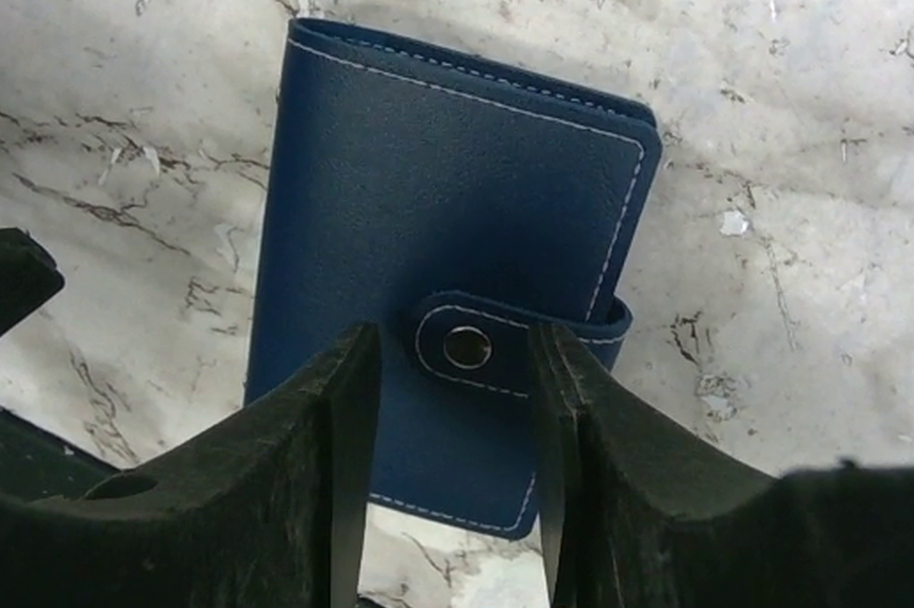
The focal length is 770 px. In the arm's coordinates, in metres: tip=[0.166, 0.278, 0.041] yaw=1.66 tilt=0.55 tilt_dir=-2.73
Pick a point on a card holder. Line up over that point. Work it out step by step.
Card holder: at (465, 168)
Where the gripper would land: (459, 329)
Offset right in the picture ~ 0.001 m
Offset up in the picture ~ 0.032 m
Picture right, in the arm's axes = (cos(yaw), sin(yaw)) = (cos(1.66), sin(1.66)) = (-0.089, 0.996)
Picture up, in the arm's axes = (-sin(yaw), cos(yaw)) = (-0.996, -0.089)
Move = offset right * picture right + offset up * picture up = 0.001 * (-0.089, 0.996) + 0.032 * (-0.996, -0.089) = (-0.032, -0.002) m
New position = tip + move = (0.166, 0.278) + (-0.032, -0.002) = (0.134, 0.276) m
Length of the move = sqrt((-0.032)**2 + (-0.002)**2) = 0.032 m
Lined up before the move (within 0.02 m)? 0.032 >= 0.02, so no
